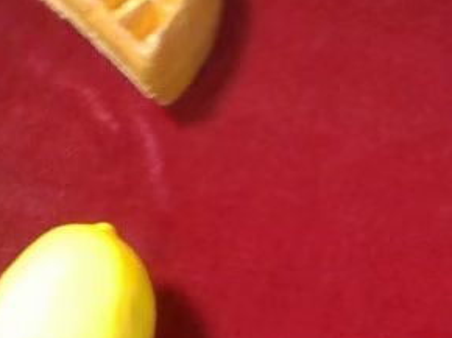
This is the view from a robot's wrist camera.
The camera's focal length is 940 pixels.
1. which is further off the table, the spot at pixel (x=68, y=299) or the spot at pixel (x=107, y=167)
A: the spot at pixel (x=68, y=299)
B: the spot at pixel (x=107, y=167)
A
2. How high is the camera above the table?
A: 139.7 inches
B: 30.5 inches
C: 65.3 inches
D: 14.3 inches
D
